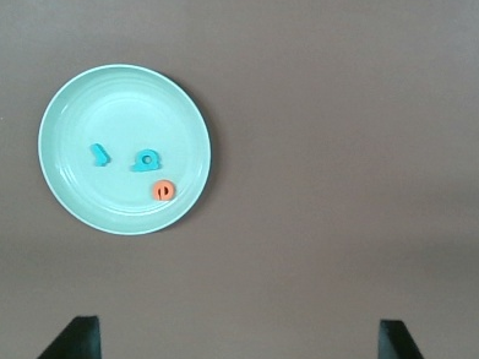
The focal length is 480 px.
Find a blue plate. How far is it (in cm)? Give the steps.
Position in the image: (123, 109)
Opposite edges: (62, 87), (186, 211)
Span in pixels = √((186 − 62)² + (211 − 87)²) = 175 px
Real span ≈ 19.9 cm
Depth = focal length × real span / span in pixels = 480 × 19.9 / 175 = 54.6 cm
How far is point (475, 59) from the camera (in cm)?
54.7
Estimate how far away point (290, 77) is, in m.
0.553
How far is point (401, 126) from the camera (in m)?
0.561
